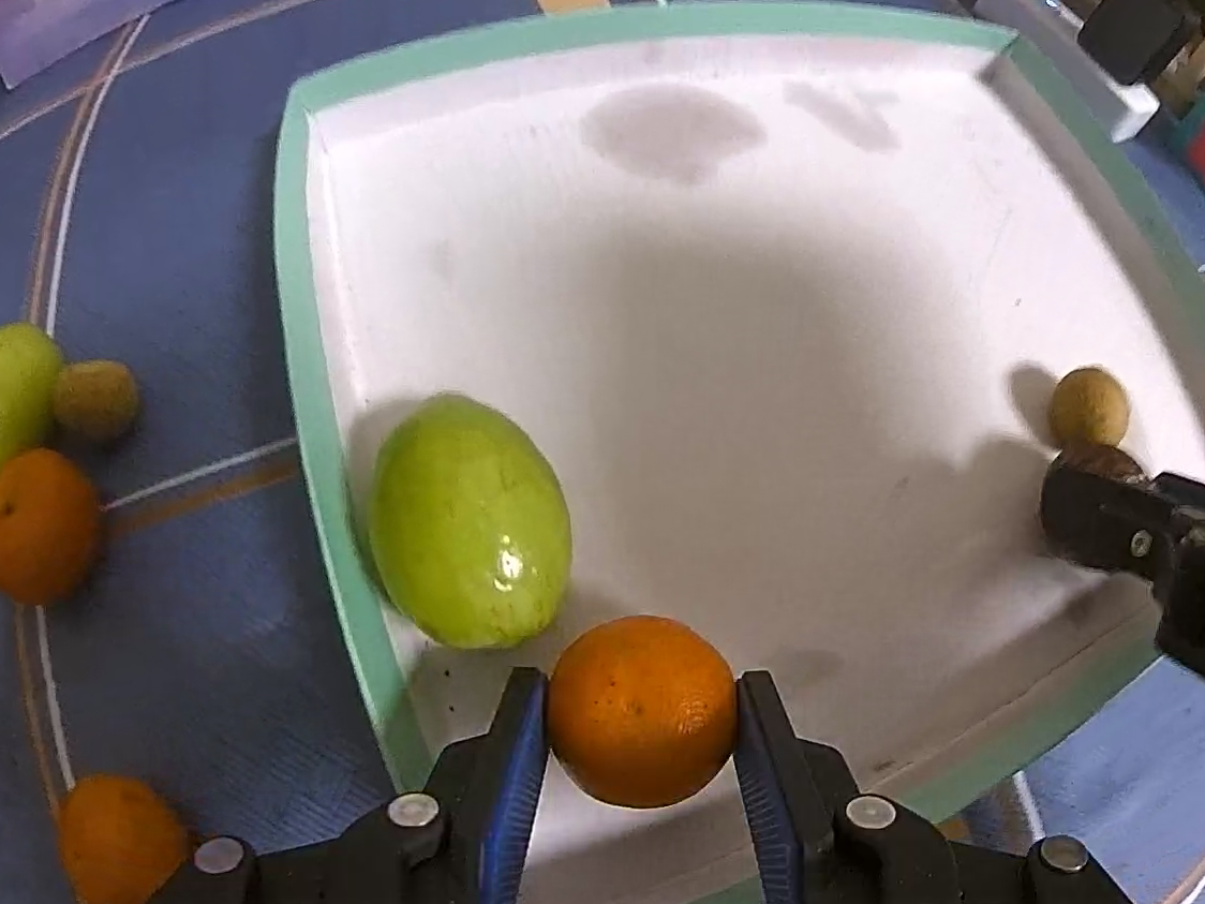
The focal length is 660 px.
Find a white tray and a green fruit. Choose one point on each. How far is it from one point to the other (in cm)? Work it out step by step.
White tray: pixel (779, 272), depth ≈ 17.0 cm
Green fruit: pixel (470, 515), depth ≈ 10.9 cm
Difference in the image plane ≈ 9.5 cm
Depth difference = 17.0 − 10.9 = 6.1 cm
Total distance = √(difference in the image plane² + depth difference²) = √(9.5² + 6.1²) = 11.3 cm
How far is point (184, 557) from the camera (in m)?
0.134
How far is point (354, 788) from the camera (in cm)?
12.5
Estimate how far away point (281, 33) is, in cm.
18.7
